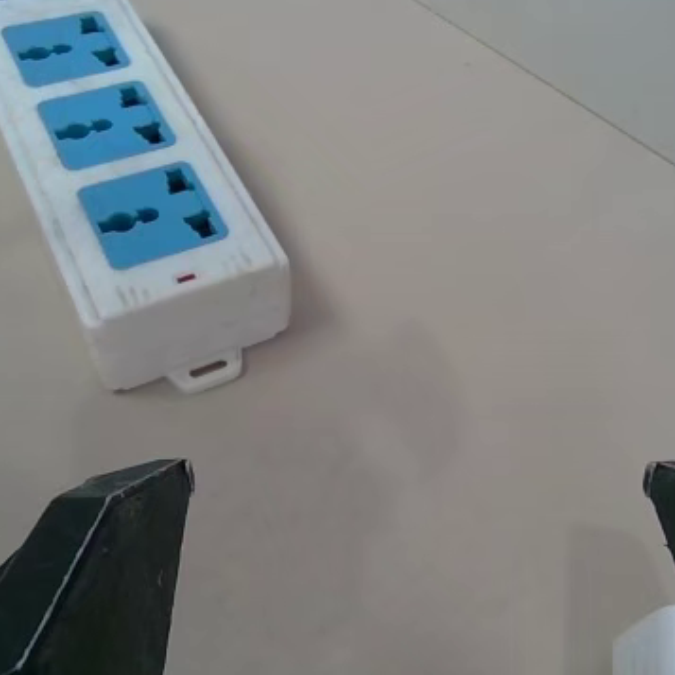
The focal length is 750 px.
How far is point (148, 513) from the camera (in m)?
0.09
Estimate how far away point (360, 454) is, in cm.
19.9
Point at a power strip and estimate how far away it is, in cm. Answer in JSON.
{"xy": [171, 263], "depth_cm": 19.3}
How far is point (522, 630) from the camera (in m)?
0.18
